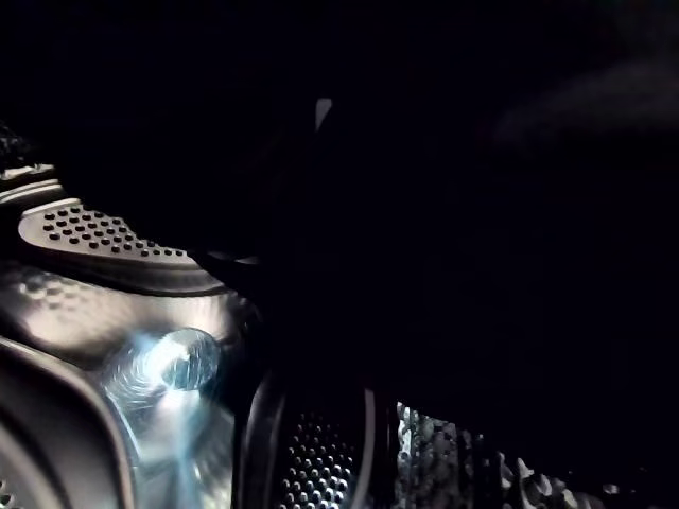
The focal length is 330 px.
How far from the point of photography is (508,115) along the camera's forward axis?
65 mm

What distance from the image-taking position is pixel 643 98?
0.087 metres

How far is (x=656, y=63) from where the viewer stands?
0.083 m

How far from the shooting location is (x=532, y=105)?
6.9cm

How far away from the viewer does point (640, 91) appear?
8.7 centimetres

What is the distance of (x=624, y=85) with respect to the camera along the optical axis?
0.088m

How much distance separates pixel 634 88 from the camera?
8.7 centimetres

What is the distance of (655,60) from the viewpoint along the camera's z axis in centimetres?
8.3
